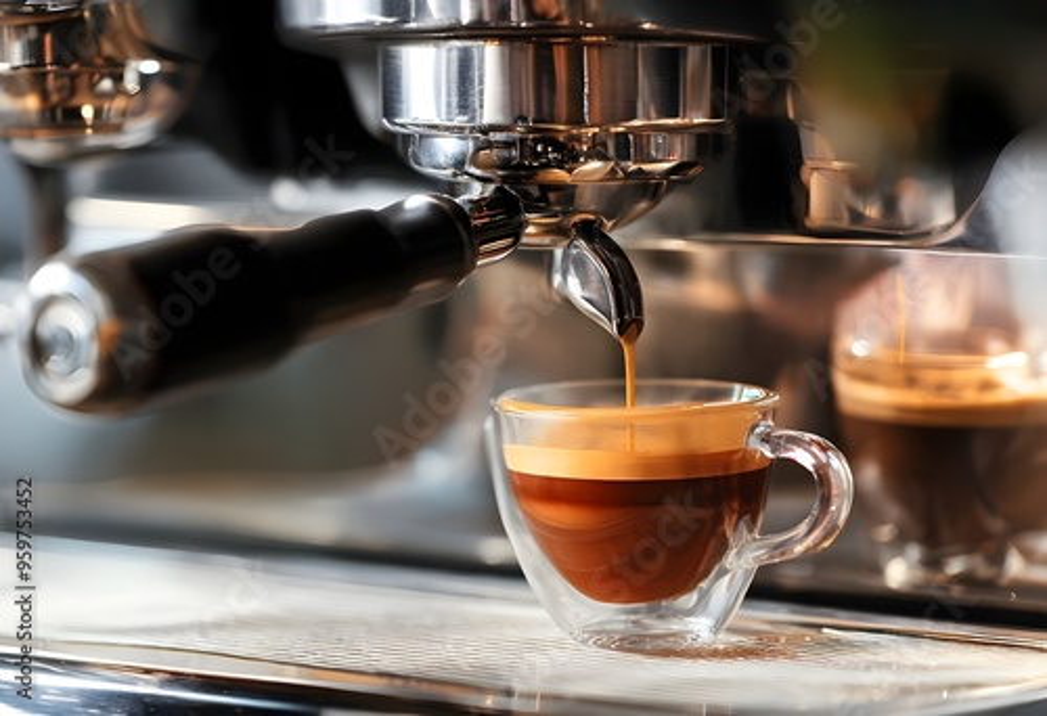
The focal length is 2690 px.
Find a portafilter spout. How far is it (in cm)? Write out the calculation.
Pixel: (599, 281)
Endpoints: (572, 225), (635, 340)
Span in pixels = √((635 − 572)² + (340 − 225)²) = 131 px
Real span ≈ 2.9 cm
Depth = focal length × real span ÷ span in pixels = 2690 × 2.9 ÷ 131 = 59.5 cm
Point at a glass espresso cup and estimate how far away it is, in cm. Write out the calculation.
Pixel: (652, 503)
Endpoints: (497, 495), (849, 507)
Span in pixels = √((849 − 497)² + (507 − 495)²) = 352 px
Real span ≈ 8.1 cm
Depth = focal length × real span ÷ span in pixels = 2690 × 8.1 ÷ 352 = 61.9 cm
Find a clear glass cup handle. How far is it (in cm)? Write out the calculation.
Pixel: (823, 501)
Endpoints: (790, 557), (813, 436)
Span in pixels = √((813 − 790)² + (557 − 436)²) = 123 px
Real span ≈ 2.8 cm
Depth = focal length × real span ÷ span in pixels = 2690 × 2.8 ÷ 123 = 61.2 cm
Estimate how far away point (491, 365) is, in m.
0.687
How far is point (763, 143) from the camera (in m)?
0.628
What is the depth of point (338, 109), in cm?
68.4
